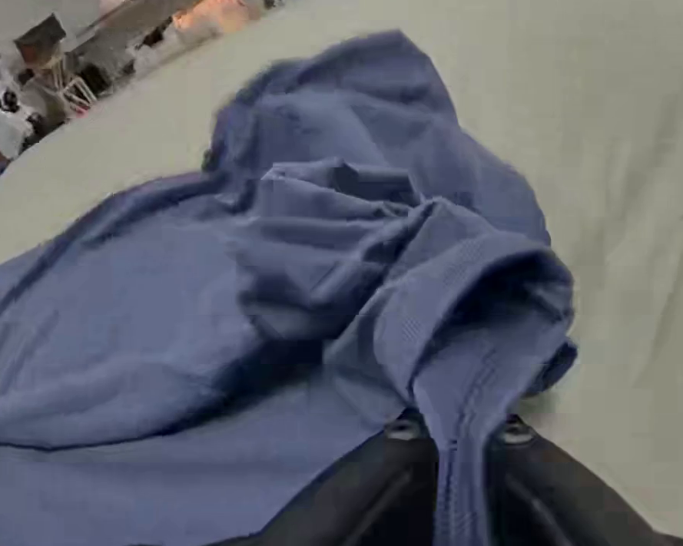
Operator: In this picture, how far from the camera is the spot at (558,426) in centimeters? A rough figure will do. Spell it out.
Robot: thirteen centimetres
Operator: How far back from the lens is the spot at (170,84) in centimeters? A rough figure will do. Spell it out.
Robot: sixty-nine centimetres
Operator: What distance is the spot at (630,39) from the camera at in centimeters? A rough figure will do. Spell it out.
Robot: twenty-four centimetres
